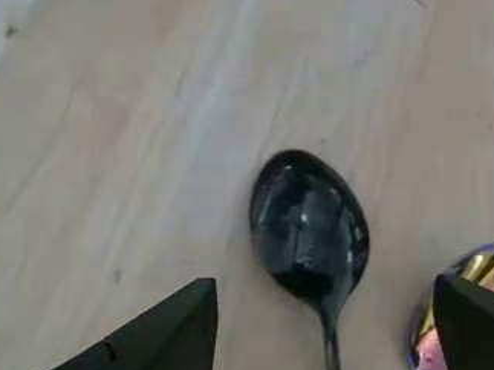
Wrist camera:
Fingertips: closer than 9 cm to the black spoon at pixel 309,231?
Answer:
yes
